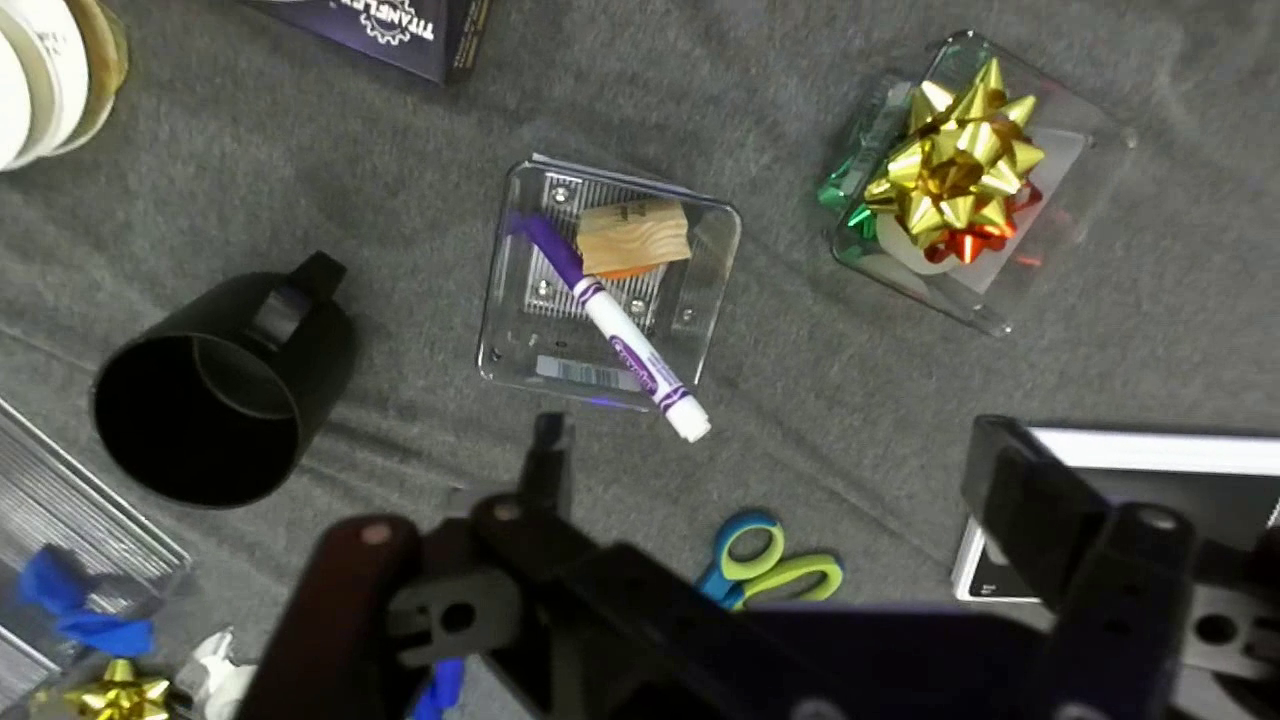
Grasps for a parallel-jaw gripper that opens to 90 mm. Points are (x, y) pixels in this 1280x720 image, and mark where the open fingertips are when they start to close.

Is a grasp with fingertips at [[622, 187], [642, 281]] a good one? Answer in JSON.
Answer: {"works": true}

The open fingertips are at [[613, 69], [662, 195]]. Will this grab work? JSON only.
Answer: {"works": false, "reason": "finger_hits_object"}

